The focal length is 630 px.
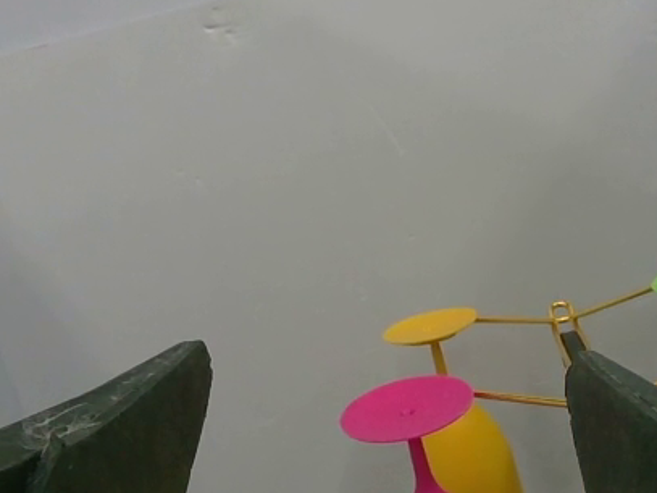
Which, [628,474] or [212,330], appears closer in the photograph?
[628,474]

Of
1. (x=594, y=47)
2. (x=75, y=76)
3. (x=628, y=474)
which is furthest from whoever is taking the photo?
(x=75, y=76)

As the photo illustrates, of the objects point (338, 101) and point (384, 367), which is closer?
point (338, 101)

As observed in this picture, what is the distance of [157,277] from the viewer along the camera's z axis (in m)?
0.629

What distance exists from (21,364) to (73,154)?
0.219 meters

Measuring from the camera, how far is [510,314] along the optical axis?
0.602 m

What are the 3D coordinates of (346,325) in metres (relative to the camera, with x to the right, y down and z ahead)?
(0.018, 0.078, 0.621)

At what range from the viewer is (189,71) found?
0.592 m

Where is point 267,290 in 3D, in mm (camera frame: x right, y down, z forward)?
(-58, 43, 621)

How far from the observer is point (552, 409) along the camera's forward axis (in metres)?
0.615

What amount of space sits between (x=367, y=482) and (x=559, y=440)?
0.673 feet

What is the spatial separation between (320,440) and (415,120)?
1.092 feet

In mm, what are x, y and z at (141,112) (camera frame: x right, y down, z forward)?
(-168, -121, 602)

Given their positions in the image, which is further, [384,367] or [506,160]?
[384,367]

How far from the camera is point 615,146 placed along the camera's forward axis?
0.564 m

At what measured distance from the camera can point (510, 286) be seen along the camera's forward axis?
0.597m

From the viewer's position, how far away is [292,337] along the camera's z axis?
628 mm

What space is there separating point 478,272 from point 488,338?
6.8cm

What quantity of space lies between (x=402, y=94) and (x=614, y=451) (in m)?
0.498

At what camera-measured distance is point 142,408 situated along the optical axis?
0.368ft

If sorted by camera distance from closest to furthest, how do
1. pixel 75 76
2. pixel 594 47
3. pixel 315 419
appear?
pixel 594 47 → pixel 75 76 → pixel 315 419

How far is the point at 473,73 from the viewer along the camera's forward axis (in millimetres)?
567

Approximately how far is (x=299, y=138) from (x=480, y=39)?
18.4 cm
